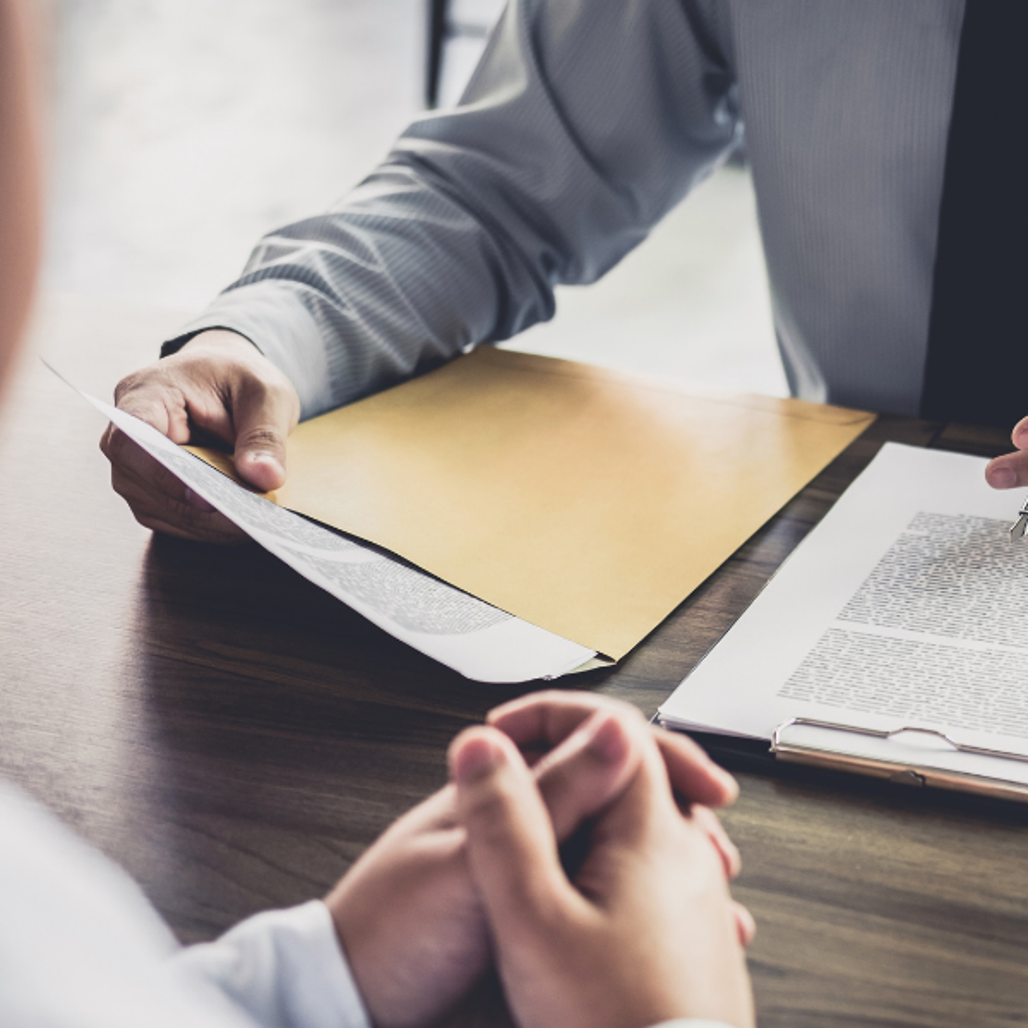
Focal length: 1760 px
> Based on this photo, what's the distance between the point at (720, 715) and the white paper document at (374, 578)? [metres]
about 0.154 m
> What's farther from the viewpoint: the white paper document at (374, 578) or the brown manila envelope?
the brown manila envelope
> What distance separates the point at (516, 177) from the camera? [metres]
about 1.104 m
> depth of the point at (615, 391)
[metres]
about 0.958 m
